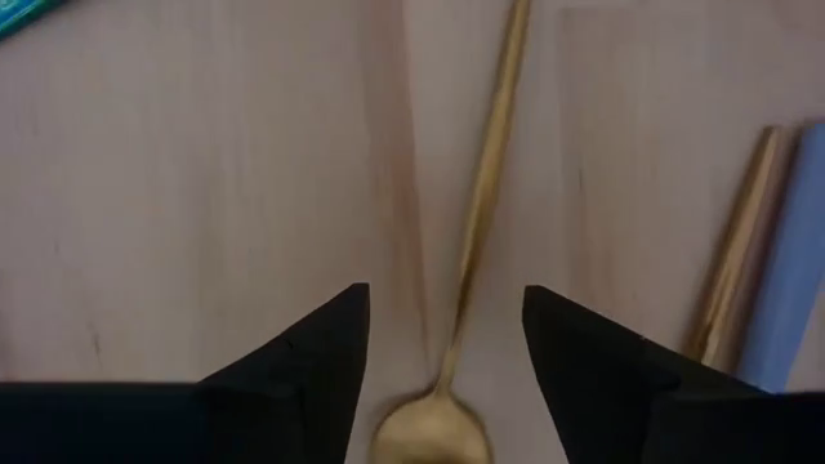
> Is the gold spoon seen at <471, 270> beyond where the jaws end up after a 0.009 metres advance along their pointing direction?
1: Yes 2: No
1
